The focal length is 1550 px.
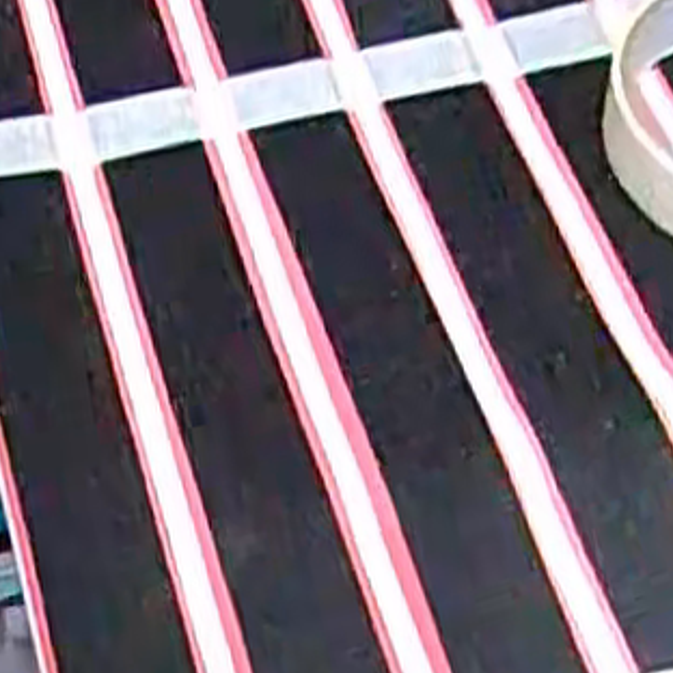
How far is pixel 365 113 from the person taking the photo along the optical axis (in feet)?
1.269

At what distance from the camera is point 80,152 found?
0.367m

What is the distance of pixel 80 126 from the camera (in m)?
0.371

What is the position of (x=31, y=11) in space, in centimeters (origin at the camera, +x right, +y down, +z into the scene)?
(-12.9, -13.7, 67.6)

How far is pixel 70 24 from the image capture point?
0.674m

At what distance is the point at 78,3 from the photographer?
0.668m

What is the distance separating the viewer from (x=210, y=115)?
374 mm

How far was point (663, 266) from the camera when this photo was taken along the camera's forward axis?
14.80 inches

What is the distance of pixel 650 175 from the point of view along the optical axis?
1.156ft

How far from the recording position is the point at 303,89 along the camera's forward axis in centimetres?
38.2
